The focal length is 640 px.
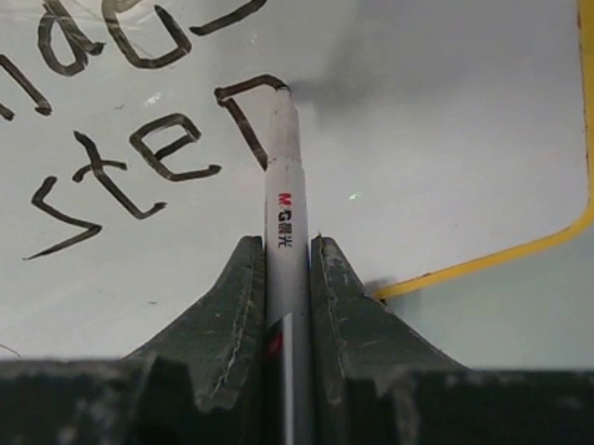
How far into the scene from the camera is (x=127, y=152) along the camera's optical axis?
0.602ft

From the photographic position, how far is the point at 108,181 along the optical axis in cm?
19.1

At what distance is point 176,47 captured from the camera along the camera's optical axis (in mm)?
161

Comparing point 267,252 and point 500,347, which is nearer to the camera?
point 267,252

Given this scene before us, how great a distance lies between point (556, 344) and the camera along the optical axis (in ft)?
0.838

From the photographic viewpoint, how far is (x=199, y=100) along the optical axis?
174 mm

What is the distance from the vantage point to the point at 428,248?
228 millimetres

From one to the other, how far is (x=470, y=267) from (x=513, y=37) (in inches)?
3.83

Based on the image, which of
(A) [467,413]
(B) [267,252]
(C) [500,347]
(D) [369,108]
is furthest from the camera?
(C) [500,347]

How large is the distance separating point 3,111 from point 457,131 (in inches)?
5.10

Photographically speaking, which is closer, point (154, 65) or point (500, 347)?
point (154, 65)

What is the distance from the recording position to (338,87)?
0.575ft

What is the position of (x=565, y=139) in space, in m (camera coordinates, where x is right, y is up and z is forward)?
(0.083, 0.026, 0.195)

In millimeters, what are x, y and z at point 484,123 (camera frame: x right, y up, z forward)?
(56, 30, 188)

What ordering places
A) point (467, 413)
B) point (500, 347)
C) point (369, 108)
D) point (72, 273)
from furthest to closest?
point (500, 347) → point (72, 273) → point (369, 108) → point (467, 413)

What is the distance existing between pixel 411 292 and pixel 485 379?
23.4 centimetres

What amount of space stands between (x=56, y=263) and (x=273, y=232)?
113mm

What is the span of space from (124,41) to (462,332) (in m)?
0.177

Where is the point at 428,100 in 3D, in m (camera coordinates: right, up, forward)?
(0.038, 0.035, 0.181)

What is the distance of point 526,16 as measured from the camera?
0.535ft

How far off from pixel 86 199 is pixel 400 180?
9.9 centimetres

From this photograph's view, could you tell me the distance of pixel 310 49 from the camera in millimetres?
165

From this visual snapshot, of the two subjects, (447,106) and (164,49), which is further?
(447,106)
